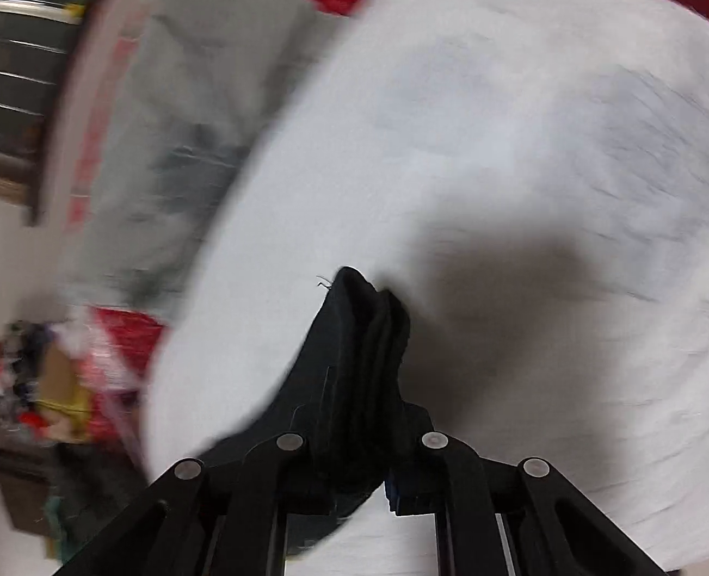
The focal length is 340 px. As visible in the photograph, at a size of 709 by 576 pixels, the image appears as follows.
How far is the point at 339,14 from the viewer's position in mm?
350

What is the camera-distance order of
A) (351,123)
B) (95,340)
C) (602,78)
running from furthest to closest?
(95,340) > (351,123) > (602,78)

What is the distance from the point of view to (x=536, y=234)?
12.5 cm

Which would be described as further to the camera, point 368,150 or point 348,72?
point 348,72

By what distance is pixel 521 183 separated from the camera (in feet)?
0.437

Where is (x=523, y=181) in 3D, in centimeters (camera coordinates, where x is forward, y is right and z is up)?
(13.3, 7.6, 4.8)

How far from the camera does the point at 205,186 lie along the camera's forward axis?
0.443 metres

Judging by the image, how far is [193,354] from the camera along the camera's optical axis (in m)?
0.424

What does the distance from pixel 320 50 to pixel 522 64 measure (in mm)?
319

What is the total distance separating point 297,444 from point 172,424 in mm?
520

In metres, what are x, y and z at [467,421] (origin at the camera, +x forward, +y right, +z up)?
(0.132, 0.049, -0.058)

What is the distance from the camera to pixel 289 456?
0.073 m

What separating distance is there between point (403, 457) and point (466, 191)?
129 millimetres

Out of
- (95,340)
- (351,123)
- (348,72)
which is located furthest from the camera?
(95,340)

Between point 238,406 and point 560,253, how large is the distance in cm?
28.6

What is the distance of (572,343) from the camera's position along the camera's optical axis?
0.346 feet

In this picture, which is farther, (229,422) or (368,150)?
(229,422)

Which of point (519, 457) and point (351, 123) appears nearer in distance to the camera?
point (519, 457)

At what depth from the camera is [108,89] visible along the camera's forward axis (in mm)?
300

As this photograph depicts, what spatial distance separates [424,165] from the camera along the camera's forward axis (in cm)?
17.9

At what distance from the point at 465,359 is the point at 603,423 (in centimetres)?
6.8

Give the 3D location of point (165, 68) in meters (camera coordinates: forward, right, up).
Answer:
(0.296, -0.231, 0.268)

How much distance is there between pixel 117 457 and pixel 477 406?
1.113m
